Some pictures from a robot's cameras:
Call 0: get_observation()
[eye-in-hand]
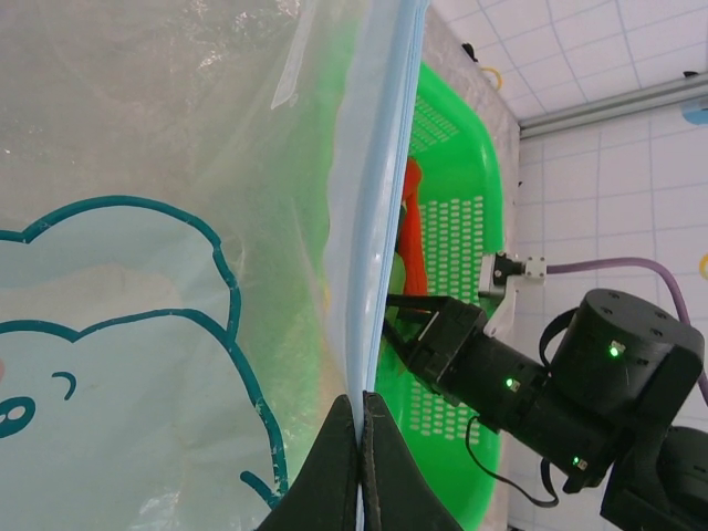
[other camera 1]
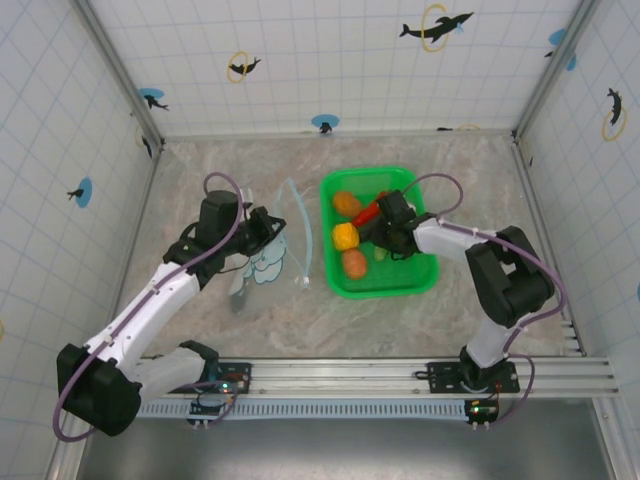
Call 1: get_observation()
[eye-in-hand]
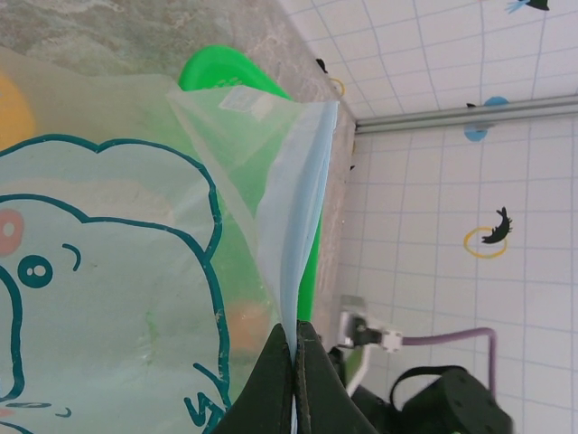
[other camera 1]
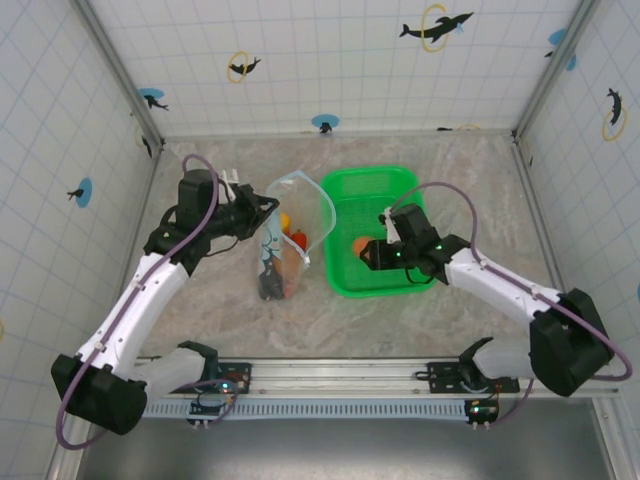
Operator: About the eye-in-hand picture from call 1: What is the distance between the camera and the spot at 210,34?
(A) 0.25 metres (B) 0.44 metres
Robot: B
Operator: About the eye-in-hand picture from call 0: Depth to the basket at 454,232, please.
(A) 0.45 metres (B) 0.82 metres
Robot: A
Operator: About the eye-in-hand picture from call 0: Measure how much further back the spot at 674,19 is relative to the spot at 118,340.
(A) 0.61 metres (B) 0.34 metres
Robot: B
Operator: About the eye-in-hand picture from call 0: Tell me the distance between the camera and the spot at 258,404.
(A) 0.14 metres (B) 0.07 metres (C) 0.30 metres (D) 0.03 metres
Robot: C
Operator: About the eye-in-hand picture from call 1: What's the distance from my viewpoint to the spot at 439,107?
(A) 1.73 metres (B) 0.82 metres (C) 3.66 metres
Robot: B
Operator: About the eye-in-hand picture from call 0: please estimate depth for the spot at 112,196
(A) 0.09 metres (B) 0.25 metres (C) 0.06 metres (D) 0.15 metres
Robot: B
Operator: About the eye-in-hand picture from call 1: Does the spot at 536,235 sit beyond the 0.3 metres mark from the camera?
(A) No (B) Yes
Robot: B
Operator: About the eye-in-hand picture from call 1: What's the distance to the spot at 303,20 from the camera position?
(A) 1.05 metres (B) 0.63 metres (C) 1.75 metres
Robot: B
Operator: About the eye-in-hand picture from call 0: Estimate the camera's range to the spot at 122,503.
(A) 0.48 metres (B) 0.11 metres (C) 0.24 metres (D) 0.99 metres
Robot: C
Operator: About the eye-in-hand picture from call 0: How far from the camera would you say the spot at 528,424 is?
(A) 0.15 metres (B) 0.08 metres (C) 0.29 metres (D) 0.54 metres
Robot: C
